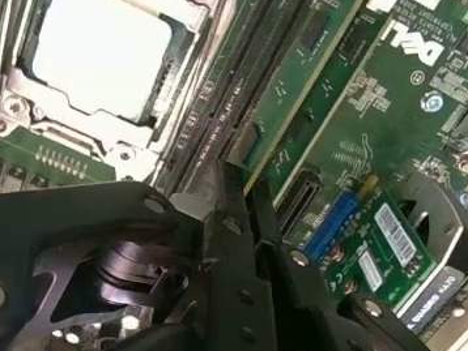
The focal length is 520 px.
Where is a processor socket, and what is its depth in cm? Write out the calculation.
Location: (101, 50)
Edges: (2, 22), (207, 66)
Apparent span = sqrt((207 - 2)**2 + (66 - 22)**2) = 210 px
Real span ~ 7.7 cm
Depth = focal length * real span / apparent span = 520 * 7.7 / 210 = 19.1 cm
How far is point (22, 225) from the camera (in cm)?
9.1
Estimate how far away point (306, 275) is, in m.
0.127
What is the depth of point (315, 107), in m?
0.182
